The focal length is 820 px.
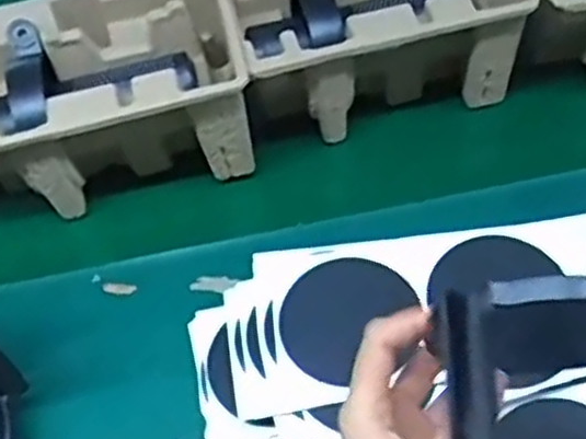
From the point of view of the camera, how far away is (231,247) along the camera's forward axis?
621 mm

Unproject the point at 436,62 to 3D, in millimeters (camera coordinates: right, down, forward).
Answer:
(115, -123, 657)

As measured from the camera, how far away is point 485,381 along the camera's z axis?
29.3cm

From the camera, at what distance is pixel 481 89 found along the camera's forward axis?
67.6 centimetres

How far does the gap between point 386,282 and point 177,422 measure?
0.170 metres

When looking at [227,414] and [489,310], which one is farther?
[227,414]

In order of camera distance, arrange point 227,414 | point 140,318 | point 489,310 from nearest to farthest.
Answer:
point 489,310, point 227,414, point 140,318

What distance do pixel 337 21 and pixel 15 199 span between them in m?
0.296

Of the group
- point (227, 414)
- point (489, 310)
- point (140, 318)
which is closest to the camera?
point (489, 310)

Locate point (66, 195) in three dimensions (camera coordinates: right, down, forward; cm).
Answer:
(-17.3, -1.7, 64.1)

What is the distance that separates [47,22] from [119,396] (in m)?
0.295

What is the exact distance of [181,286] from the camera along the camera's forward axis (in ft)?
1.984

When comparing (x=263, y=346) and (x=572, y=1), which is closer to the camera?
(x=263, y=346)

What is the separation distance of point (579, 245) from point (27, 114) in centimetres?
40.7

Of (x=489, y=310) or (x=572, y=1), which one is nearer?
(x=489, y=310)

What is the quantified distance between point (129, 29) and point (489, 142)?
30.8 centimetres

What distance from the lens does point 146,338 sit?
589 mm

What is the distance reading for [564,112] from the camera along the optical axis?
2.305 feet

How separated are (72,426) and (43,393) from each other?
3.4 cm

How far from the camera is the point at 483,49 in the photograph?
2.071ft

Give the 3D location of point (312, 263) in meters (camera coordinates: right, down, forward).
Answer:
(0.014, 0.032, 0.580)

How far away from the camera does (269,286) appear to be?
574mm

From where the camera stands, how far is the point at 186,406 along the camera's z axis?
554 millimetres
